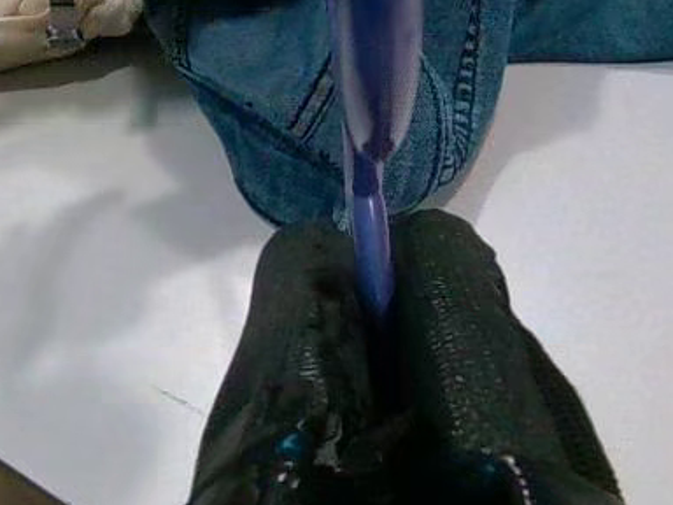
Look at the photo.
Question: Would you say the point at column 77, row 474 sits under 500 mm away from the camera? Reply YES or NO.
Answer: YES.

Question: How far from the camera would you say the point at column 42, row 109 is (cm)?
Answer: 31 cm.

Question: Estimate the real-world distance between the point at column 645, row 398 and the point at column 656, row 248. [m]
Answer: 0.06 m.

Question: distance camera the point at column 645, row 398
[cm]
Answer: 21 cm.

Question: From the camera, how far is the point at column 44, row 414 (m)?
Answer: 0.21 m.

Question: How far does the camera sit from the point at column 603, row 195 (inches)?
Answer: 11 in.

